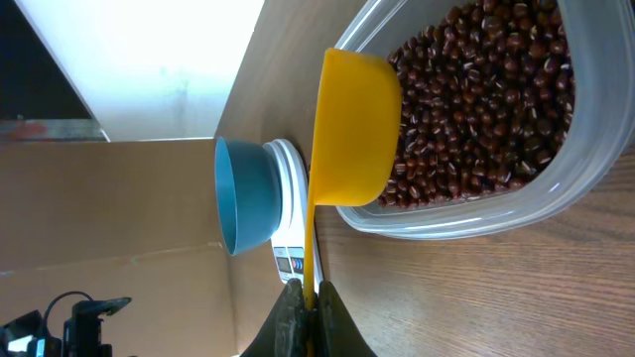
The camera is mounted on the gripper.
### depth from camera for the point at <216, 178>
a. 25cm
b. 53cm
b

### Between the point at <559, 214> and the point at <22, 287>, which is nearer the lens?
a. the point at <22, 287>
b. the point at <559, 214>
b

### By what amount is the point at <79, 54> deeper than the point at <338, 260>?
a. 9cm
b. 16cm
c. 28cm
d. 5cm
c

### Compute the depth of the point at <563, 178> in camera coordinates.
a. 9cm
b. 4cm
a

